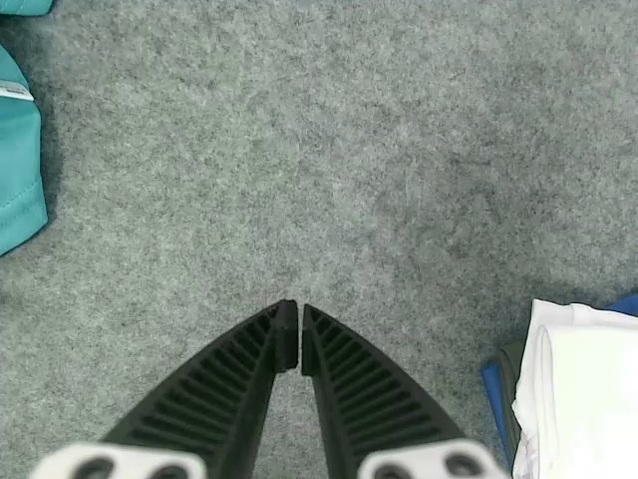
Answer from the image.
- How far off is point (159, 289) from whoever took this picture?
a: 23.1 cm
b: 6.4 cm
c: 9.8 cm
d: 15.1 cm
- a
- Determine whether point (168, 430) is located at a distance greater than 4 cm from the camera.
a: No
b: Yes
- b
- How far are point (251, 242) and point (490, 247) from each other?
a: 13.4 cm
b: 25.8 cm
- a
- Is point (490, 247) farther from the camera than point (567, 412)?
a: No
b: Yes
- b
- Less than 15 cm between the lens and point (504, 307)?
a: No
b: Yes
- a
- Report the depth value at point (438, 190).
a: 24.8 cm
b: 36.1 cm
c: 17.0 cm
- a
